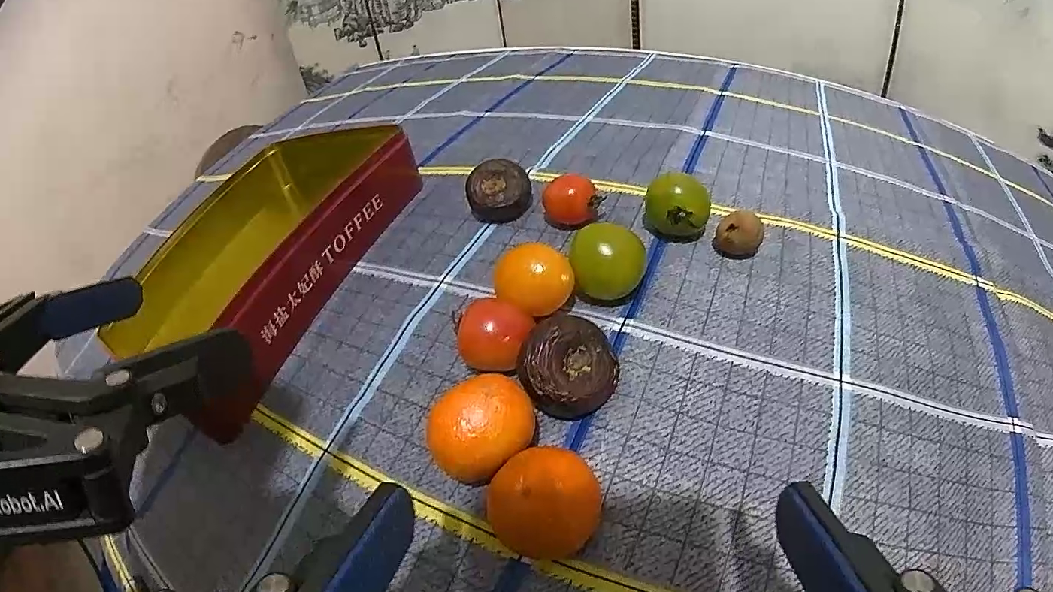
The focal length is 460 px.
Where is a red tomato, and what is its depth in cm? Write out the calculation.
Pixel: (571, 199)
Edge pixels: (542, 199), (600, 199)
Apparent size = 600 - 542 = 58 px
Actual size ≈ 3.3 cm
Depth = focal length · actual size / apparent size = 460 · 3.3 / 58 = 26.2 cm
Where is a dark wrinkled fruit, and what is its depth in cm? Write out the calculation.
Pixel: (567, 369)
Edge pixels: (540, 320), (594, 410)
Apparent size = √((594 - 540)² + (410 - 320)²) = 105 px
Actual size ≈ 4.0 cm
Depth = focal length · actual size / apparent size = 460 · 4.0 / 105 = 17.5 cm
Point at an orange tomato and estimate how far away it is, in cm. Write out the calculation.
Pixel: (534, 277)
Edge pixels: (499, 259), (569, 295)
Apparent size = √((569 - 499)² + (295 - 259)²) = 79 px
Actual size ≈ 3.6 cm
Depth = focal length · actual size / apparent size = 460 · 3.6 / 79 = 21.0 cm
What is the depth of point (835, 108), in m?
0.380
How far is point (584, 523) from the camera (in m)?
0.138
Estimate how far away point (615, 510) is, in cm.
15.9
